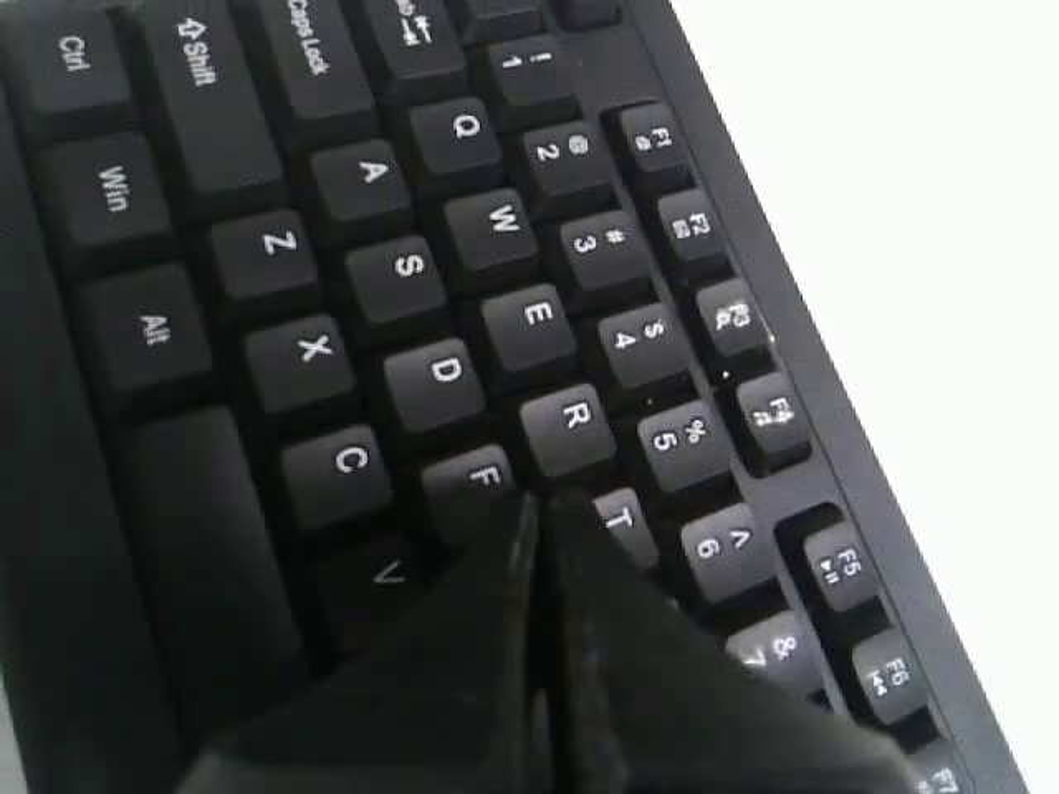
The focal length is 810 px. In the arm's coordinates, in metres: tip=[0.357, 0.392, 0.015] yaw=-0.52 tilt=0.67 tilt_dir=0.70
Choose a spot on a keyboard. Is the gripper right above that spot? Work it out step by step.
Keyboard: at (366, 268)
Going straight down, the gripper lands at: (520, 591)
Offset right in the picture: about -0.027 m
Offset up in the picture: about 0.051 m
Picture right, in the arm's axes = (cos(yaw), sin(yaw)) = (cos(-0.52), sin(-0.52)) = (0.868, -0.497)
Picture up, in the arm's axes = (-sin(yaw), cos(yaw)) = (0.497, 0.868)
Move = offset right * picture right + offset up * picture up = -0.027 * (0.868, -0.497) + 0.051 * (0.497, 0.868) = (0.002, 0.058) m
Goal = tip + move = (0.357, 0.392) + (0.002, 0.058) = (0.359, 0.450) m
Distance to move = sqrt(0.002^2 + 0.058^2) = 0.058 m
Lined up (within 0.02 m)? 0.058 >= 0.02, so no
